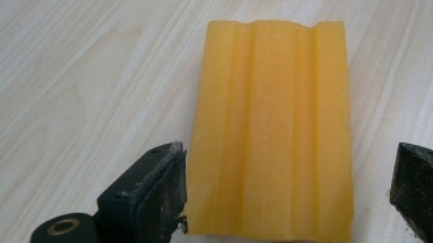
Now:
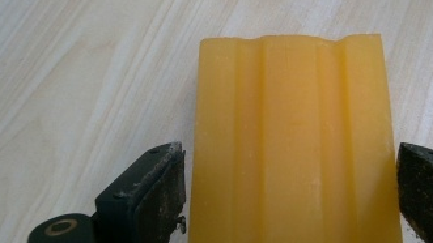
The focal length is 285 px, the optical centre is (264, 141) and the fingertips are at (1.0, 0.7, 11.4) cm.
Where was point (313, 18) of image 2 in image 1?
[299, 18]
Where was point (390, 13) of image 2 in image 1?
[360, 16]
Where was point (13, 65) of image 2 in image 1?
[59, 45]
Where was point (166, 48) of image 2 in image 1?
[181, 36]
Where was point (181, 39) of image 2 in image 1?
[193, 30]
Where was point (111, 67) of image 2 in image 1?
[136, 48]
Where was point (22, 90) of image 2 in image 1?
[64, 64]
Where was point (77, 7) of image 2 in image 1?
[114, 3]
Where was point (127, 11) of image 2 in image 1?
[153, 7]
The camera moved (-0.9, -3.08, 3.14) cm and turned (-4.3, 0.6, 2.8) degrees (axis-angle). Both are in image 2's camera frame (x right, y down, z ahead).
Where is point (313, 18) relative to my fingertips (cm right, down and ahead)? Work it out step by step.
In image 1: (299, 18)
Lens distortion: small
Without the rotation = (299, 18) rotated by (4.3, -0.6, -2.8) degrees = (290, -10)
Parallax in y = -10 - 18 = -28 px
Pixels from centre = -10 - 141 = -151 px
Depth = (focal length * move down - pixels from centre * move ahead) / parallax = (285 * (-3.08) - (-151) * 3.14) / (-28) = (-877.8 - (-474.14)) / (-28) = -403.66 / (-28) = 14.4 cm
Right of the camera = (x - centre x) * depth / focal length = (313 - 264) * 14.4 / 285 = 2.5 cm
Down from the camera = (y - centre y) * depth / focal length = (18 - 141) * 14.4 / 285 = -6.2 cm
Offset = (right, down, depth) - fingertips = (2.5, -6.2, 14.4) - (1.0, 0.7, 11.4) = (1.5, -6.9, 3.0) cm
Between the fingers? no
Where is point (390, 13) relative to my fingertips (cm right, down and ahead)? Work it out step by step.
In image 1: (360, 16)
Lens distortion: small
Without the rotation = (360, 16) rotated by (4.3, -0.6, -2.8) degrees = (353, -15)
Parallax in x = 353 - 390 = -37 px
Pixels from centre = 353 - 264 = 89 px
Depth = (focal length * move right - pixels from centre * move ahead) / parallax = (285 * (-0.9) - 89 * 3.14) / (-37) = (-256.5 - 279.46) / (-37) = -535.96 / (-37) = 14.5 cm
Right of the camera = (x - centre x) * depth / focal length = (390 - 264) * 14.5 / 285 = 6.4 cm
Down from the camera = (y - centre y) * depth / focal length = (13 - 141) * 14.5 / 285 = -6.5 cm
Offset = (right, down, depth) - fingertips = (6.4, -6.5, 14.5) - (1.0, 0.7, 11.4) = (5.4, -7.2, 3.1) cm
Between the fingers? no
